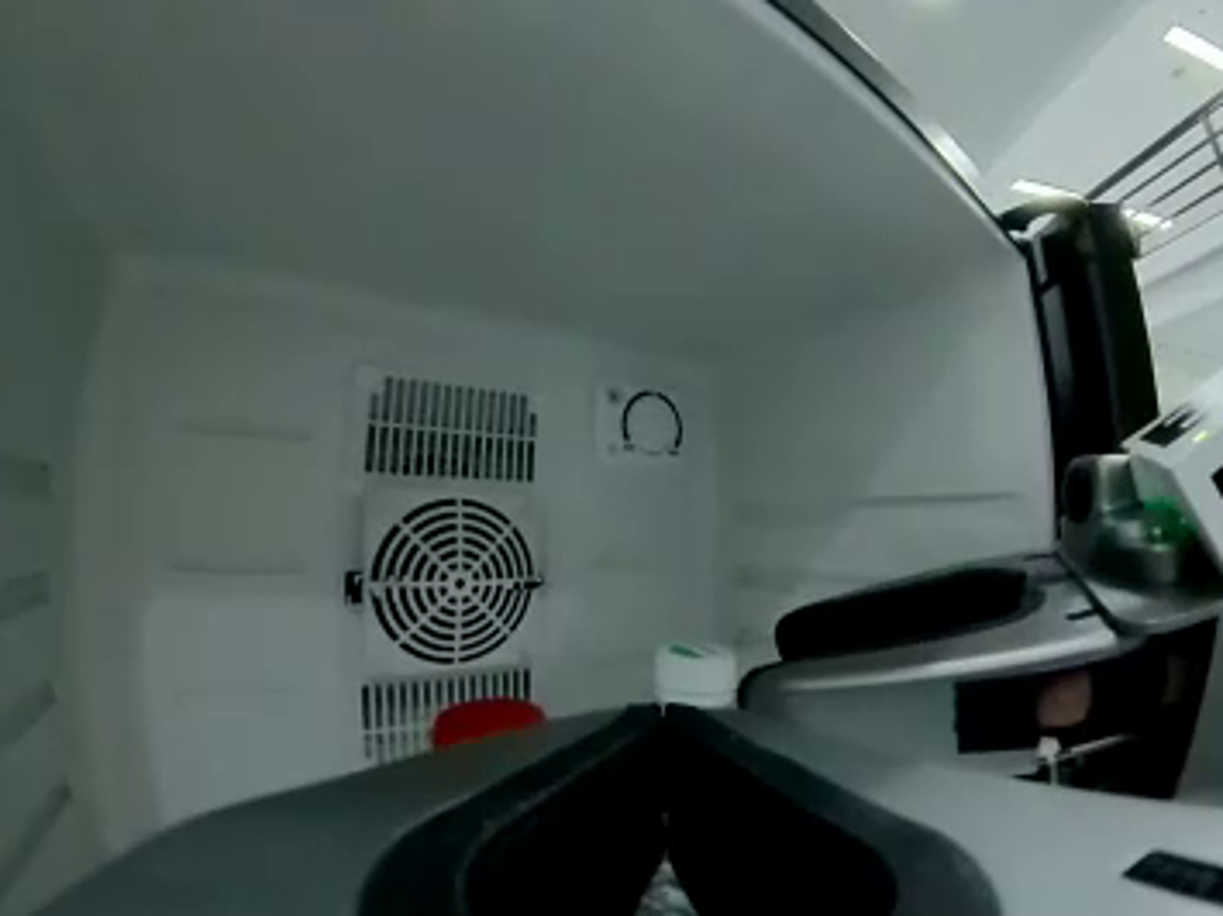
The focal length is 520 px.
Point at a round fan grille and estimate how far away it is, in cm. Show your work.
Pixel: (453, 580)
Endpoints: (392, 640), (512, 521)
Size in the image = √((512 - 392)² + (640 - 521)²) = 169 px
True size ≈ 7.9 cm
Depth = focal length · true size / size in the image = 520 · 7.9 / 169 = 24.3 cm
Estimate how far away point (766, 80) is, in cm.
11.5
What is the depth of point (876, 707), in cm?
12.7
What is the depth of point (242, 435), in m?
0.188
